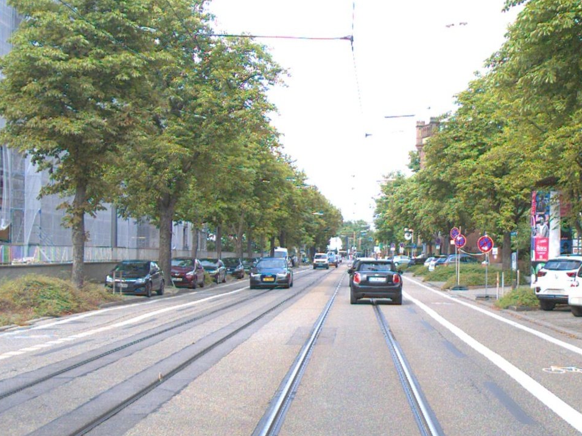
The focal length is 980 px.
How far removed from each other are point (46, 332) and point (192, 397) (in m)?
11.3

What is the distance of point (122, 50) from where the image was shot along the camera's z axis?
32.0 metres

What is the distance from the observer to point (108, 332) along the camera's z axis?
2062 centimetres

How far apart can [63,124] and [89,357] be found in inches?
601

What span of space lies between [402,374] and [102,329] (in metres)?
10.5

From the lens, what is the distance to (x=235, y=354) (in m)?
15.2

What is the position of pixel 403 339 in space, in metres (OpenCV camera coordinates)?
(2.10, 2.17, 18.26)

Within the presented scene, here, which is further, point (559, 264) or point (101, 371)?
point (559, 264)

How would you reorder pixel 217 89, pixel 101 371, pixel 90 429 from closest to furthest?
pixel 90 429
pixel 101 371
pixel 217 89

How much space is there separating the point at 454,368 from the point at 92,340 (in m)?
7.83

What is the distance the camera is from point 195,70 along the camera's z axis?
1741 inches

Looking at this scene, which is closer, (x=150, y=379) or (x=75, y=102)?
(x=150, y=379)

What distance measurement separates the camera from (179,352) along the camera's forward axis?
15.7 metres

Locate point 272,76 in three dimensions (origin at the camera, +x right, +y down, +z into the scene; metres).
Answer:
(-0.80, -5.99, 44.24)

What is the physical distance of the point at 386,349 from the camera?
16018 millimetres

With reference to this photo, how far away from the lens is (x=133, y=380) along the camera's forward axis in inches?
475

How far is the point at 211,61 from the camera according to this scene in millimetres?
43895

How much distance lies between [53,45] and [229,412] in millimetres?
23812

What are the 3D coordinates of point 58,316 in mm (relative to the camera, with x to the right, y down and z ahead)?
(-6066, 2482, 26419)

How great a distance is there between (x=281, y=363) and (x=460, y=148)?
37.7 metres

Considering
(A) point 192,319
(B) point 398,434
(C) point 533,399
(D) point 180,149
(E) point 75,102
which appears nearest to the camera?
(B) point 398,434

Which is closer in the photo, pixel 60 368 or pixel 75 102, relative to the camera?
pixel 60 368

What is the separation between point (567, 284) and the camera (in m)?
28.1
